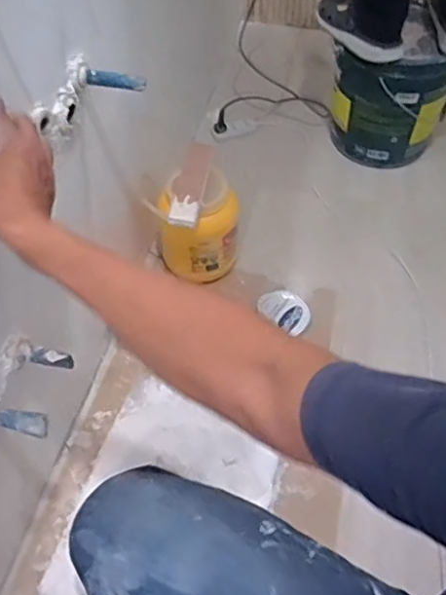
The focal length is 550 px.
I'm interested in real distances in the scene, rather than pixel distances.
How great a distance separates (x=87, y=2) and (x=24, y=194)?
0.400m

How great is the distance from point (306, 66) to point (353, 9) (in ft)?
1.984

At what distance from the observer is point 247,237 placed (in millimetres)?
1203

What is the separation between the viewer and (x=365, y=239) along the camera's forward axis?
1.237 m

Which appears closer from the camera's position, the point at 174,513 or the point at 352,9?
the point at 174,513

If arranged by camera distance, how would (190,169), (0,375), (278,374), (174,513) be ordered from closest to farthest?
1. (278,374)
2. (174,513)
3. (0,375)
4. (190,169)

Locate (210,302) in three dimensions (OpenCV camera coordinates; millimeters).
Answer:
(-9, 2, 430)

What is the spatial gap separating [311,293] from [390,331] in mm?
178

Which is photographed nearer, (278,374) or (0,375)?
(278,374)

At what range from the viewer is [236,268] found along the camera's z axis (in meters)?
1.185

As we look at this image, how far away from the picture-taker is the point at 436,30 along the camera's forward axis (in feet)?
3.882

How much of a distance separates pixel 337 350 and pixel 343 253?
0.214 m

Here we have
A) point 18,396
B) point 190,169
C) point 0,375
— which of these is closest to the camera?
point 0,375

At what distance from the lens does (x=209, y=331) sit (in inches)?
16.74

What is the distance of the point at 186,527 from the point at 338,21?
103.6 cm

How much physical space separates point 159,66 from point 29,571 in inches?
36.85

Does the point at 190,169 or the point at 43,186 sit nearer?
the point at 43,186

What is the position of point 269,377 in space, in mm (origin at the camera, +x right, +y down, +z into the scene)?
(33, 54, 401)

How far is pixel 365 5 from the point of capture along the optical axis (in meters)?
1.073

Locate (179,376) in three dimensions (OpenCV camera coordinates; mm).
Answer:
(-33, 58, 438)

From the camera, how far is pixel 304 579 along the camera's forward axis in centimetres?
59.0

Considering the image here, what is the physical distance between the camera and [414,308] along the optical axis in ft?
3.814

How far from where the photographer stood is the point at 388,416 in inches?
12.38
